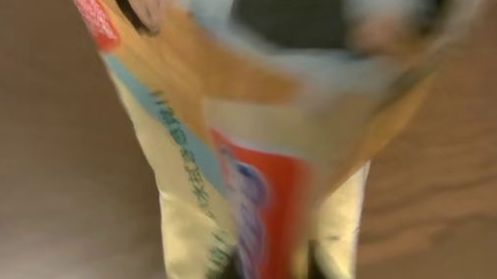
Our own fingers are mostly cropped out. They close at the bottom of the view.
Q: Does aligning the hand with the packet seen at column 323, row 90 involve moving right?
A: yes
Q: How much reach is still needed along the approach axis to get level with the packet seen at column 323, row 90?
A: About 0.148 m, forward only.
